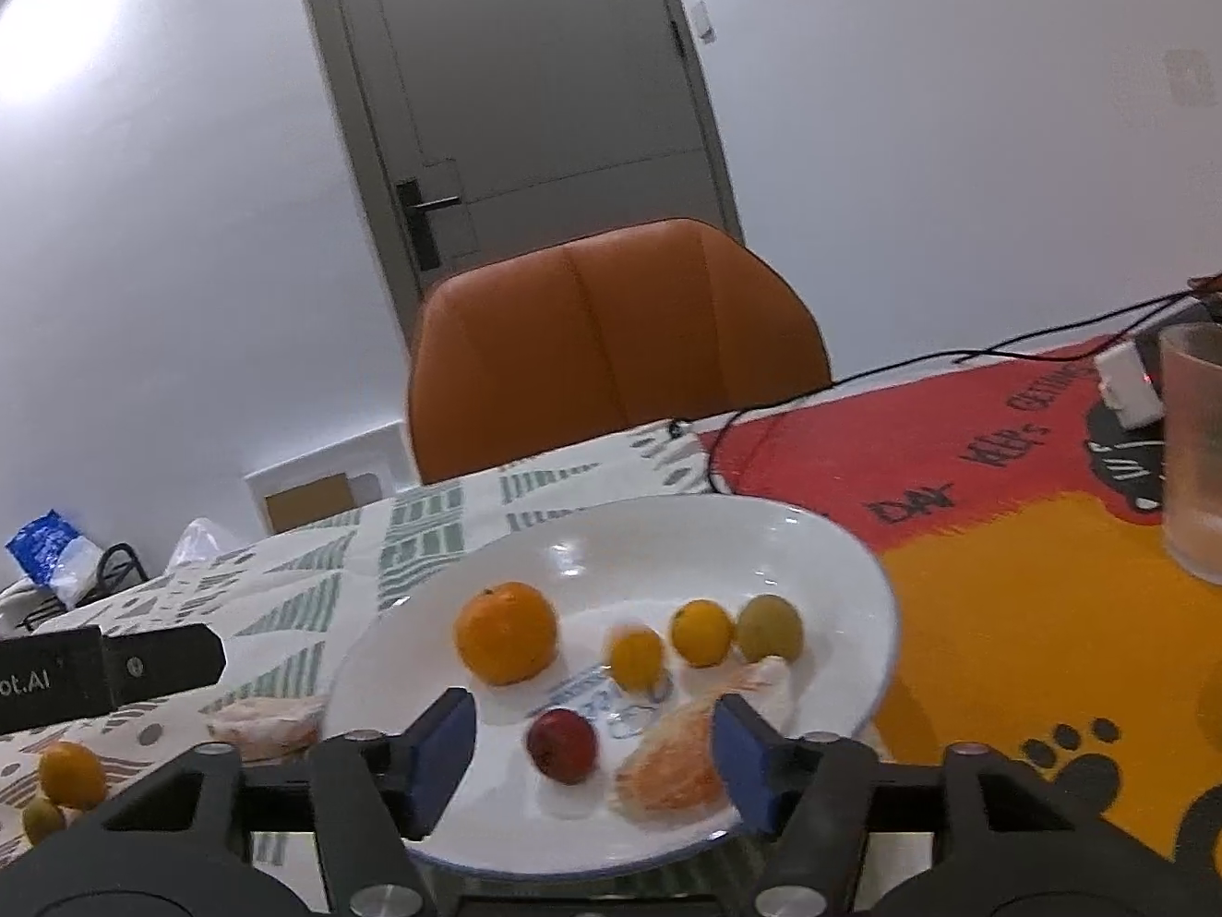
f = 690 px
Which side of the yellow-green fruit located at (767, 628), left or right, should a spoon go if it must sit between the yellow-green fruit located at (767, 628) and the red fruit located at (562, 740) in the picture?
Options: left | right
Answer: left
If the red fruit located at (562, 740) drifted to the right in the image and the yellow-green fruit located at (767, 628) didn't move, would the two get closer horizontally?
Options: yes | no
Answer: yes
